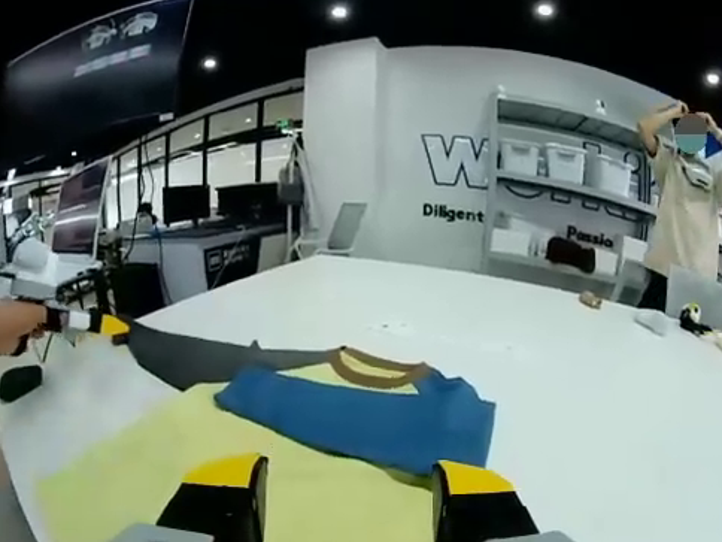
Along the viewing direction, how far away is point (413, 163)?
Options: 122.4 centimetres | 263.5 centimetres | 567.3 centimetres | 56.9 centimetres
263.5 centimetres
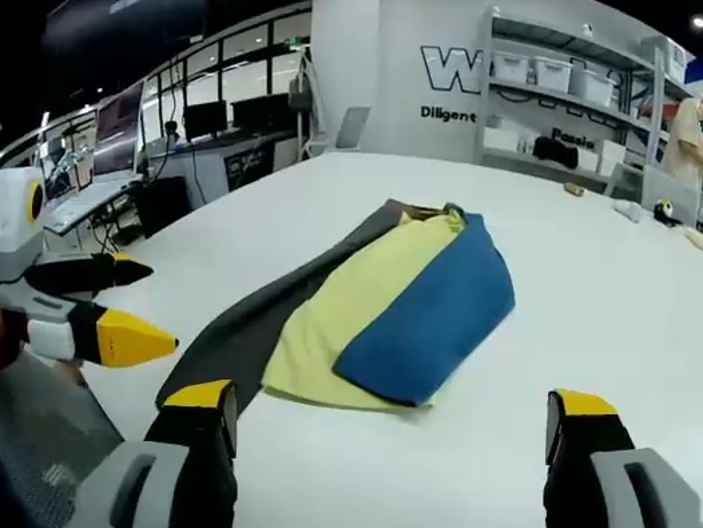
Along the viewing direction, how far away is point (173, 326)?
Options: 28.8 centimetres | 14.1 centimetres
28.8 centimetres
